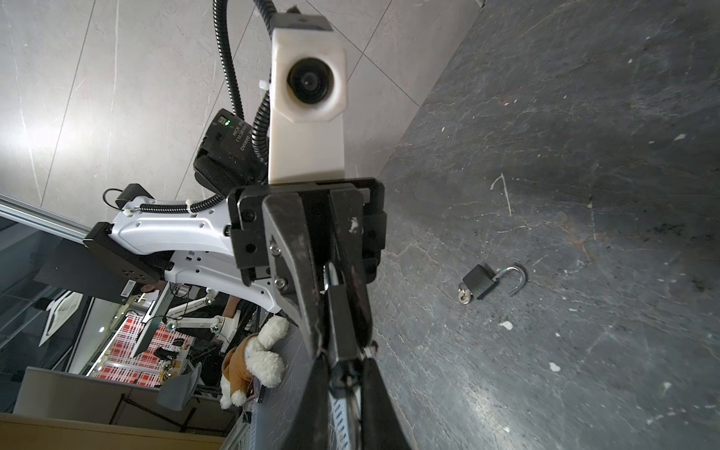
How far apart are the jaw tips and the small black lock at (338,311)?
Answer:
19 mm from the fingertips.
